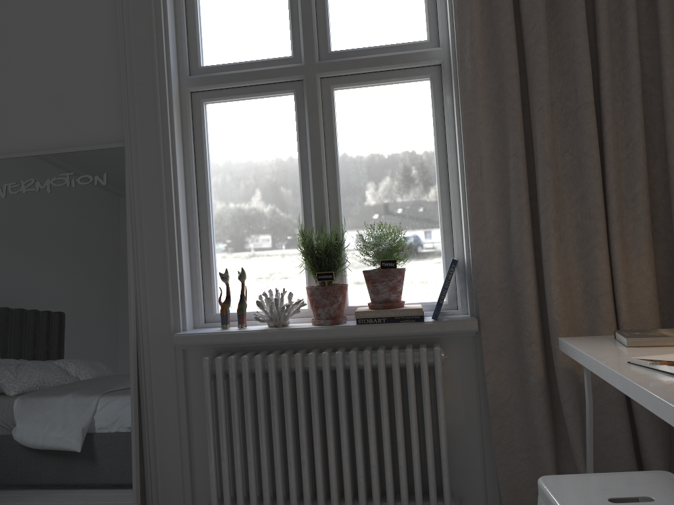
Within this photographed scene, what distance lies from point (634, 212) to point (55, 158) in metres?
2.09

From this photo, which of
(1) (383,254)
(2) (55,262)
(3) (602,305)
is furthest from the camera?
(2) (55,262)

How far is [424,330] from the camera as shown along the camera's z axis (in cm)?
198

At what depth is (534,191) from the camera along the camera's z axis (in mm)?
1965

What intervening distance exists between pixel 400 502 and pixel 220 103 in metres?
1.63

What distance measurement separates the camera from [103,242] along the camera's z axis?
2.20 meters

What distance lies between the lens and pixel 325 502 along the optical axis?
2.01m

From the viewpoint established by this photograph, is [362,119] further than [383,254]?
Yes

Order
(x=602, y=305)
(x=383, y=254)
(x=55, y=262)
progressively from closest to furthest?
(x=602, y=305), (x=383, y=254), (x=55, y=262)

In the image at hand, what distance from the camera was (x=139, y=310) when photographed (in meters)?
2.20

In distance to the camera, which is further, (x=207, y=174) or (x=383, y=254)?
(x=207, y=174)

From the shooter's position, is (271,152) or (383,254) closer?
(383,254)

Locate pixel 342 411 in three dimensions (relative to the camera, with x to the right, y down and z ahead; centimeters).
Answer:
(2, 55, 198)

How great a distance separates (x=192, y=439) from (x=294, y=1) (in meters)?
1.71

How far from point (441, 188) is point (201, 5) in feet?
3.95

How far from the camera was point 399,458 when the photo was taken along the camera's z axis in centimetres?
195

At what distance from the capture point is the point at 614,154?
186cm

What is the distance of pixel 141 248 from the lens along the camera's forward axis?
2.20 metres

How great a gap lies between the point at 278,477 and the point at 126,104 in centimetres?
147

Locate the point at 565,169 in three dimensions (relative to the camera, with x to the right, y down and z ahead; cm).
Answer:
(75, -26, 191)

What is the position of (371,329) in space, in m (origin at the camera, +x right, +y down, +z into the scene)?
(0.12, 0.27, 2.01)

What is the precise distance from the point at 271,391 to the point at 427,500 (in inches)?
25.6

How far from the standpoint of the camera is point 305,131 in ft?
7.35
